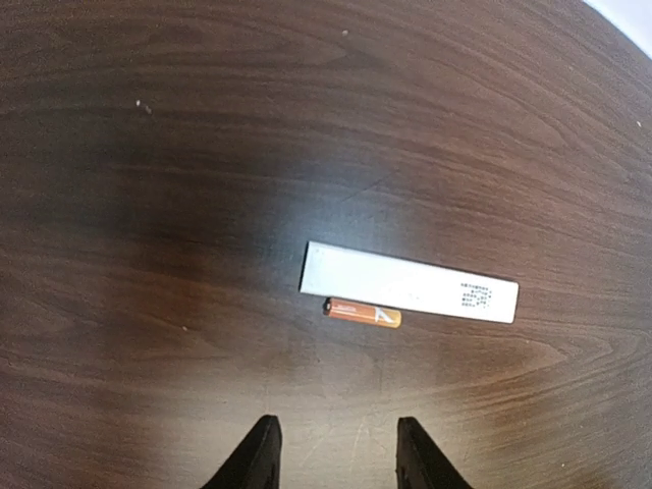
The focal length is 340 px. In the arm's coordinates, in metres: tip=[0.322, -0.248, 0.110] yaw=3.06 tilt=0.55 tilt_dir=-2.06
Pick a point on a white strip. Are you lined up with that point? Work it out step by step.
White strip: pixel (336, 272)
Where the gripper would land: (297, 358)
Error right in the image ~ 0.022 m
Error up in the image ~ 0.050 m
Image right, in the arm's axes = (cos(yaw), sin(yaw)) = (cos(3.06), sin(3.06)) = (-0.997, 0.082)
Image up, in the arm's axes = (-sin(yaw), cos(yaw)) = (-0.082, -0.997)
Move = error right * image right + error up * image up = 0.022 * (-0.997, 0.082) + 0.050 * (-0.082, -0.997) = (-0.026, -0.048) m
Target = tip + move = (0.322, -0.248) + (-0.026, -0.048) = (0.296, -0.296) m
Length of the move = sqrt((-0.026)**2 + (-0.048)**2) = 0.055 m
Lined up (within 0.02 m)? 0.055 >= 0.02, so no
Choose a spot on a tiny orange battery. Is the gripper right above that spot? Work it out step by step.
Tiny orange battery: pixel (336, 308)
Where the gripper would land: (297, 358)
Error right in the image ~ 0.022 m
Error up in the image ~ 0.030 m
Image right, in the arm's axes = (cos(yaw), sin(yaw)) = (cos(3.06), sin(3.06)) = (-0.997, 0.082)
Image up, in the arm's axes = (-sin(yaw), cos(yaw)) = (-0.082, -0.997)
Move = error right * image right + error up * image up = 0.022 * (-0.997, 0.082) + 0.030 * (-0.082, -0.997) = (-0.024, -0.028) m
Target = tip + move = (0.322, -0.248) + (-0.024, -0.028) = (0.298, -0.276) m
Length of the move = sqrt((-0.024)**2 + (-0.028)**2) = 0.037 m
Lined up (within 0.02 m)? 0.037 >= 0.02, so no
